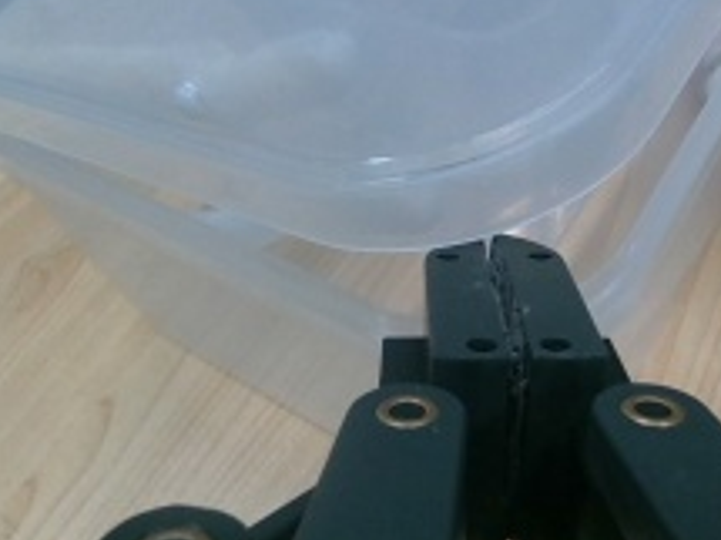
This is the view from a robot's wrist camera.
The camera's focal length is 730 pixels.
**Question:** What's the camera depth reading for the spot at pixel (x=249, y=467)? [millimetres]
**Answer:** I'd say 223 millimeters.

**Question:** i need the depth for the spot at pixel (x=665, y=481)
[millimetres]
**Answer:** Approximately 62 millimeters.

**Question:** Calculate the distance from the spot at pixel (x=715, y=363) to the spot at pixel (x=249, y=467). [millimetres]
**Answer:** Around 145 millimeters, point to point.

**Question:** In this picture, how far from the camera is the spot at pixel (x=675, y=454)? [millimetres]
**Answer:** Its depth is about 66 millimeters.

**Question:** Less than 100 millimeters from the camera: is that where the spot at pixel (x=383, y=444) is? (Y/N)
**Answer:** Y

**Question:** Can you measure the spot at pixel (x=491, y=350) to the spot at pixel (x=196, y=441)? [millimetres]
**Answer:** The distance is about 165 millimeters.

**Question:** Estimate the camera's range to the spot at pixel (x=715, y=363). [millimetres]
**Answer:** Around 209 millimeters.

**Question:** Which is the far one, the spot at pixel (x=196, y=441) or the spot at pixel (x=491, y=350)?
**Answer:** That's the spot at pixel (x=196, y=441).

